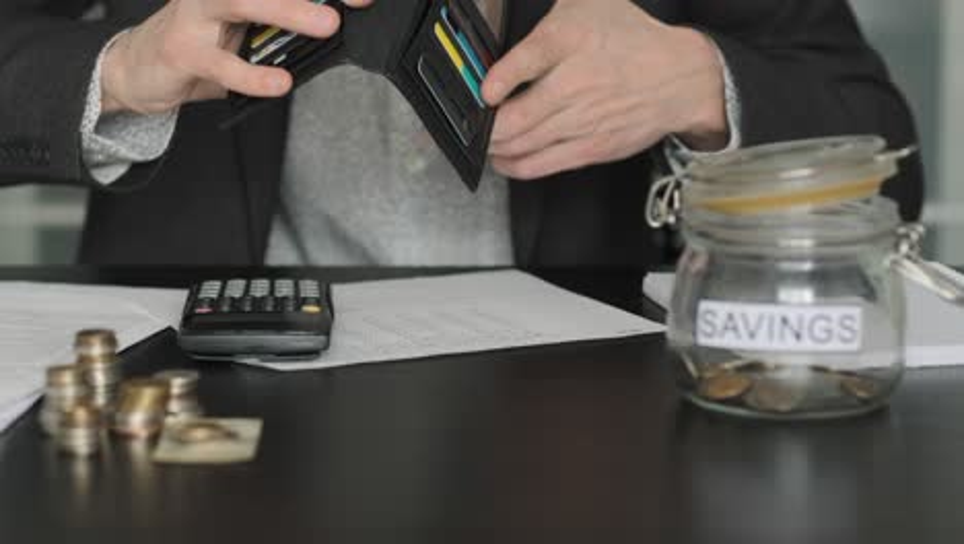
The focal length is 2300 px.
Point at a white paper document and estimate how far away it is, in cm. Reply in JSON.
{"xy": [464, 320], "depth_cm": 126.6}
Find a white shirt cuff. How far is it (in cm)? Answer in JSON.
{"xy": [120, 134], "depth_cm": 148.5}
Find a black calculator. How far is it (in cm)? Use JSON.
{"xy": [258, 320], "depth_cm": 117.0}
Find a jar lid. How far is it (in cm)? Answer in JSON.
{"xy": [792, 176], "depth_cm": 102.5}
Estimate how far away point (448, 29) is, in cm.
127.0
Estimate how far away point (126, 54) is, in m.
1.404
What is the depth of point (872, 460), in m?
1.006
